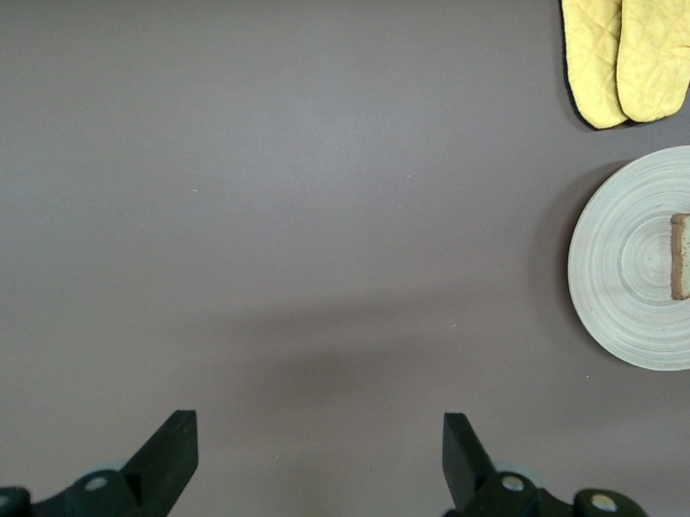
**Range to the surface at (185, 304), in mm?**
558 mm

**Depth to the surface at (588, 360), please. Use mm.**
588 mm

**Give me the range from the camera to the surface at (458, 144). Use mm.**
544 mm

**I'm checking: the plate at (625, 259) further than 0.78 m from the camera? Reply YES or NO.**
NO

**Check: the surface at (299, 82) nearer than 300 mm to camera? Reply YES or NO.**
NO

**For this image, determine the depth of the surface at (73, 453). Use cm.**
57.9 cm

